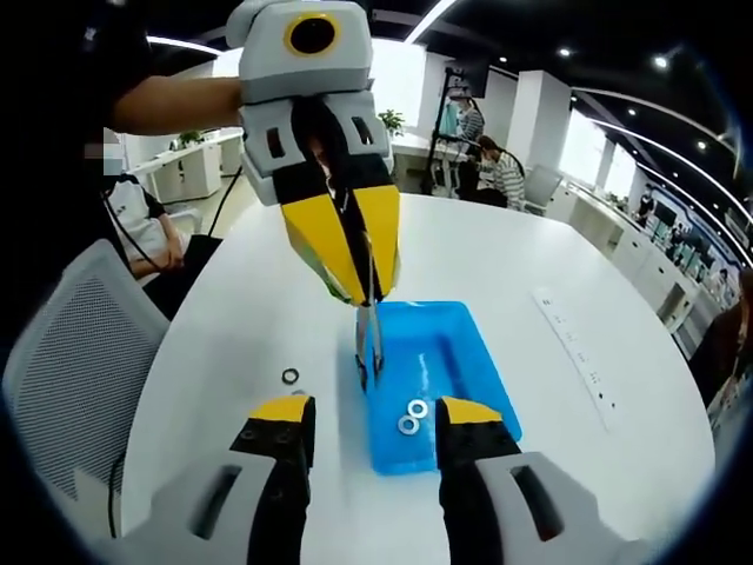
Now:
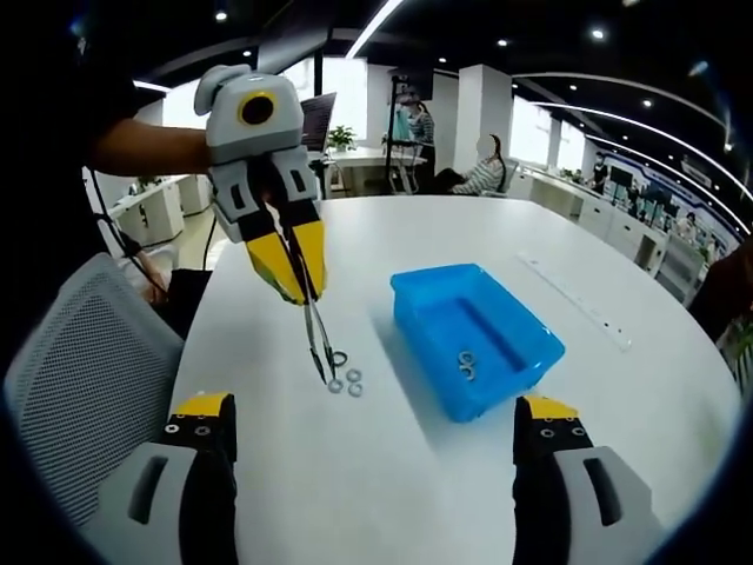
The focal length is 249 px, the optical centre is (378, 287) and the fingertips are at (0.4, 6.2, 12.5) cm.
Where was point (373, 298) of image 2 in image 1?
[345, 325]
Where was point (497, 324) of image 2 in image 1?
[466, 376]
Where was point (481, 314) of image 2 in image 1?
[455, 359]
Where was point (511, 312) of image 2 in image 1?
[482, 371]
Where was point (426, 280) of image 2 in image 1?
[405, 313]
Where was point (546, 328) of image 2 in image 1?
[509, 399]
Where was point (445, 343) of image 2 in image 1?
[398, 388]
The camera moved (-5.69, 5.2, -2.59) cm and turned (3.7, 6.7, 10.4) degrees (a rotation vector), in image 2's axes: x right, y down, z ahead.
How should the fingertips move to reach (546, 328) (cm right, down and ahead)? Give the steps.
In image 1: (509, 399)
Lens distortion: too large to triangulate
Depth by eye ~ 20.1 cm
Right of the camera ~ 16.5 cm
Down from the camera ~ 4.0 cm
From the fingertips = (right, down, depth) - fingertips = (16.5, 4.0, 20.1) - (0.4, 6.2, 12.5) = (16.1, -2.2, 7.6) cm
Would the fingertips close on that exact spot? no
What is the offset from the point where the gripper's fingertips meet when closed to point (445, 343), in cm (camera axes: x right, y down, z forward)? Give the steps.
In image 1: (398, 388)
Lens distortion: small
Corrected for the turn = (398, 388) rotated by (-3.7, -6.7, -10.4) degrees = (389, 404)
Disparity in y = 404 - 343 = 61 px
Pixels from centre = 404 - 287 = 117 px
Depth = (focal length * move down - pixels from centre * move ahead) / disparity = (249 * 5.2 - 117 * (-2.59)) / 61 = (1294.8 - (-303.03)) / 61 = 1597.83 / 61 = 26.2 cm
Right of the camera ~ 7.4 cm
Down from the camera ~ 6.1 cm
From the fingertips = (right, down, depth) - fingertips = (7.4, 6.1, 26.2) - (0.4, 6.2, 12.5) = (7.0, -0.1, 13.7) cm
Would the fingertips close on that exact spot? no
